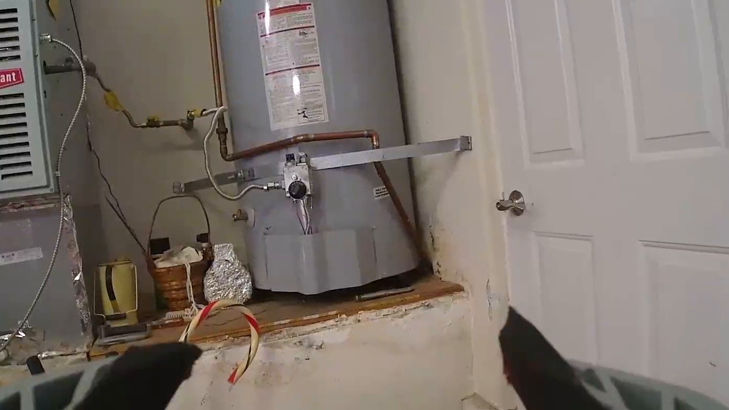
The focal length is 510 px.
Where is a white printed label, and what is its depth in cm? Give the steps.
Pixel: (288, 33)
Edges: (284, 6), (299, 125)
Size in pixels = √((299 − 284)² + (125 − 6)²) = 120 px
Real size ≈ 38.3 cm
Distance = focal length × real size / size in pixels = 510 × 38.3 / 120 = 162.8 cm
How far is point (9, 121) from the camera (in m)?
1.213
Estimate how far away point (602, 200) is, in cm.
109.6
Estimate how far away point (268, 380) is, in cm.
138.8
